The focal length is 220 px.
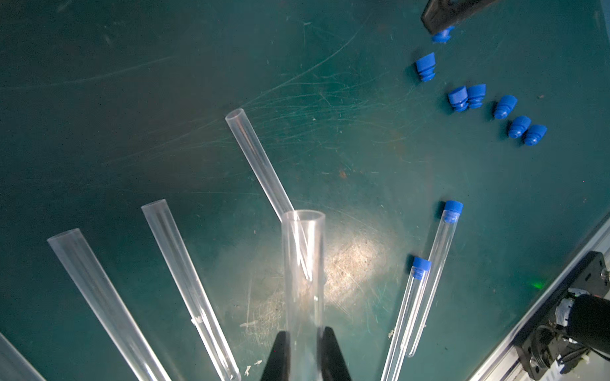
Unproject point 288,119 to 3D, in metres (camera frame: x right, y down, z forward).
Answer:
(-0.014, -0.054, 0.185)

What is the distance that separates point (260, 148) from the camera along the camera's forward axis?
17.8cm

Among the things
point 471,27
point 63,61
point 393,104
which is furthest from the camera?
point 471,27

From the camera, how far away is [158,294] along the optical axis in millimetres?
160

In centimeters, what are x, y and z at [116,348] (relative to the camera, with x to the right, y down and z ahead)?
(-13.3, 10.4, 15.2)

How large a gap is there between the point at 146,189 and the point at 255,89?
0.105 metres

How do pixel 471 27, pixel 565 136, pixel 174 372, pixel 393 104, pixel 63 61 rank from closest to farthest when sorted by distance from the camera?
1. pixel 63 61
2. pixel 174 372
3. pixel 393 104
4. pixel 471 27
5. pixel 565 136

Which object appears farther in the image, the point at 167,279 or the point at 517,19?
the point at 517,19

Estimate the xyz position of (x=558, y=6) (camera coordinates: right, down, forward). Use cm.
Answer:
(30.9, -21.1, 28.0)

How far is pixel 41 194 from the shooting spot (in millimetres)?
139

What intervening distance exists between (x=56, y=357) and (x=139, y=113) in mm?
161

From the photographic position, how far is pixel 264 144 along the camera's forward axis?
180 mm

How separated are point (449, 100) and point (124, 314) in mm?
335

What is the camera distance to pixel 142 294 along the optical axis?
157 mm

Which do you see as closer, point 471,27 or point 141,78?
point 141,78

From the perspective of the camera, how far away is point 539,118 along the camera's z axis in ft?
0.919

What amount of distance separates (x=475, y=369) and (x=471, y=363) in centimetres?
1.2

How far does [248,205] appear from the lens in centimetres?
17.7

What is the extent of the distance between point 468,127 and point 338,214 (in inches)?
6.96

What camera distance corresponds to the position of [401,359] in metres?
0.230

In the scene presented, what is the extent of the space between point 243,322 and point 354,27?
25.4 centimetres

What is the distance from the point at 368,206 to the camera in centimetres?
21.1

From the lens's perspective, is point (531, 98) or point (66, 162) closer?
point (66, 162)
